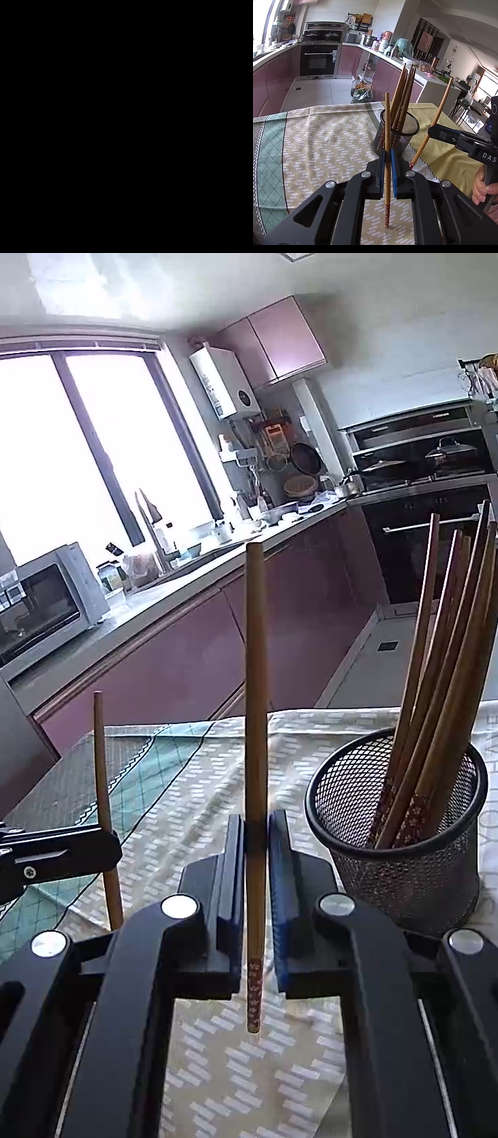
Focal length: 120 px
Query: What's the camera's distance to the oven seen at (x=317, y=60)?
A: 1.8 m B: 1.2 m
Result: A
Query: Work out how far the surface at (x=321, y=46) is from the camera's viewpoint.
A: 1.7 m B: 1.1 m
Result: A
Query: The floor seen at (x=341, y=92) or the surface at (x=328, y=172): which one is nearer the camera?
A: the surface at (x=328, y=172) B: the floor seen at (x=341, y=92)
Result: A
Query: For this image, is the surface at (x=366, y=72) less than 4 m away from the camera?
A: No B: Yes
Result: B
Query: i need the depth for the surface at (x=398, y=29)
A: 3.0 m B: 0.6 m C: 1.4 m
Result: C
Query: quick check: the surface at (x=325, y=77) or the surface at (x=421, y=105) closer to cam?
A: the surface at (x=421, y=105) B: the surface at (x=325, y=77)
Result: A
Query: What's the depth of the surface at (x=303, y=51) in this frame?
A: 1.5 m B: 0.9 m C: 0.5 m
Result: A
